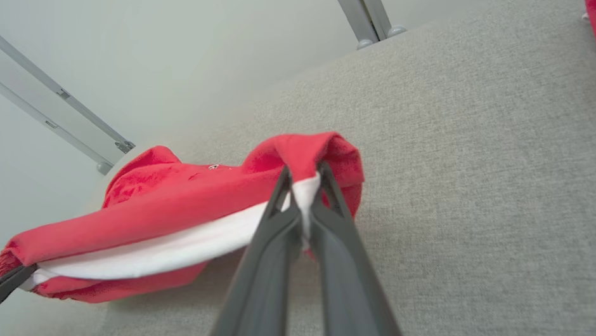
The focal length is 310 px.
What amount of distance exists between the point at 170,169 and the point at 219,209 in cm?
18.8

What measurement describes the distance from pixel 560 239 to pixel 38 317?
1.773 feet

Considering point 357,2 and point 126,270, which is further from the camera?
point 357,2

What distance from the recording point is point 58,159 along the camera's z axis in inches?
40.93

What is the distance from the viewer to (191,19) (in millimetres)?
722

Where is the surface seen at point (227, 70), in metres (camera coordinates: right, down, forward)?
(-0.186, -0.260, 0.819)

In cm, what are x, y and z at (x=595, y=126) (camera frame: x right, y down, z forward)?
(16.4, -2.2, 16.8)

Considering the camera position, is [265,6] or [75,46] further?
[75,46]

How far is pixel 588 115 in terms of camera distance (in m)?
0.173

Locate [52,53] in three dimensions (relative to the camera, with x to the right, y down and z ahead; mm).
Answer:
(-762, -353, 925)

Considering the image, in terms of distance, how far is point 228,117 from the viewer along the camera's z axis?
0.449 meters

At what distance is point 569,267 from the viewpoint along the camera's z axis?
0.141 meters

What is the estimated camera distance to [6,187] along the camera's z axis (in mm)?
914

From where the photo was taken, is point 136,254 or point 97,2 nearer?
point 136,254

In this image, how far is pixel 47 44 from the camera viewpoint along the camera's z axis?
89.9 centimetres

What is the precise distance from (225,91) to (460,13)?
675 millimetres

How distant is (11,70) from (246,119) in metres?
1.065

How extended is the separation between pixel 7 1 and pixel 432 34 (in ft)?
3.676

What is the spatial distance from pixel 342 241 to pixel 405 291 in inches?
4.75

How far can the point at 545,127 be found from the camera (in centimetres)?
18.3

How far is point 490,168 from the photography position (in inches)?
7.32

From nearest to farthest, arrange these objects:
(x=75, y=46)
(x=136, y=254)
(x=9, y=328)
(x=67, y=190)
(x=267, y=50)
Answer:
1. (x=136, y=254)
2. (x=9, y=328)
3. (x=267, y=50)
4. (x=75, y=46)
5. (x=67, y=190)

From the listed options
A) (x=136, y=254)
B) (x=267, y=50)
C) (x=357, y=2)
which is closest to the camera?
(x=136, y=254)
